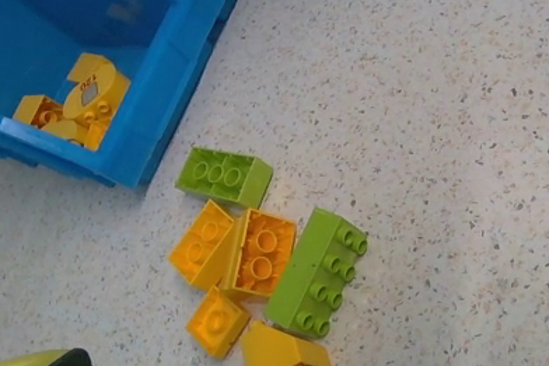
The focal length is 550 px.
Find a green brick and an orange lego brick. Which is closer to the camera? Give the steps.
Green brick: at (301, 305), depth: about 27.7 cm
Orange lego brick: at (217, 321), depth: about 32.4 cm
Depths: 27.7 < 32.4
Answer: green brick
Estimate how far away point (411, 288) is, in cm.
28.4
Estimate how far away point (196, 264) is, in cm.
34.0
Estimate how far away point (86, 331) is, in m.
0.394
